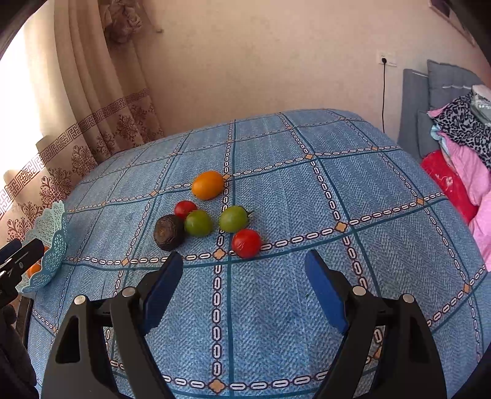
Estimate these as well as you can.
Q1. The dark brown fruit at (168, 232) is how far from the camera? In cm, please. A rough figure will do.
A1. about 19 centimetres

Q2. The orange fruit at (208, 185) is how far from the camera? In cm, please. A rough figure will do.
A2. about 23 centimetres

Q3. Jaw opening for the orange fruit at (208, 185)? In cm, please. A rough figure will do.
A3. about 5 centimetres

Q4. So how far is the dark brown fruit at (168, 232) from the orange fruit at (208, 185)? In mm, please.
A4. about 78 millimetres

